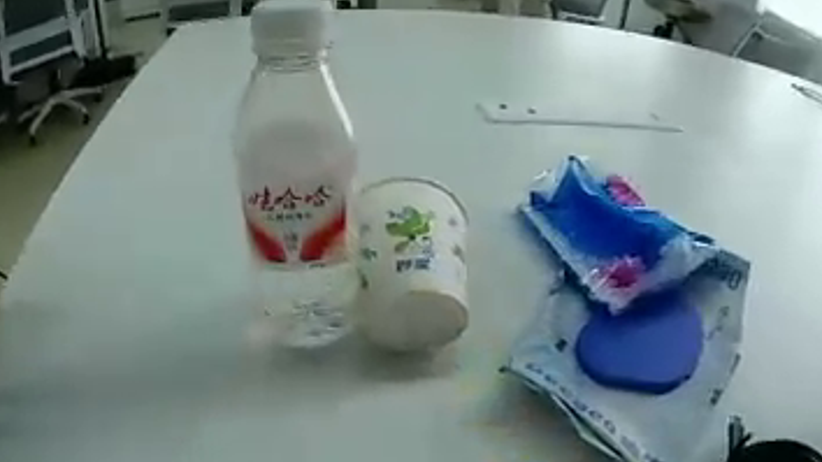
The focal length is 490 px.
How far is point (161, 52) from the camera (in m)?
0.692
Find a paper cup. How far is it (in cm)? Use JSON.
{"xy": [407, 219], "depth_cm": 25.5}
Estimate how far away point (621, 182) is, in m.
0.378
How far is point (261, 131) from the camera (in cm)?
17.9
